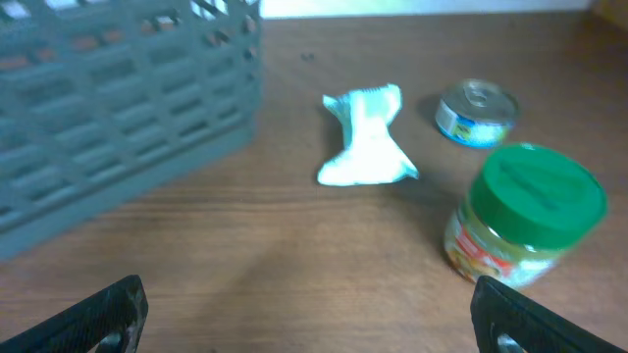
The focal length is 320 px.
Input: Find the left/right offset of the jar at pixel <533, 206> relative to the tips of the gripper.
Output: right: 4.8 inches
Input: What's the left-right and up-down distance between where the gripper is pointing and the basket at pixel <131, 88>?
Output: left: 4.8 inches; up: 1.4 inches
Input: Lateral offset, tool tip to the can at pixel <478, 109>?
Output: right: 6.6 inches
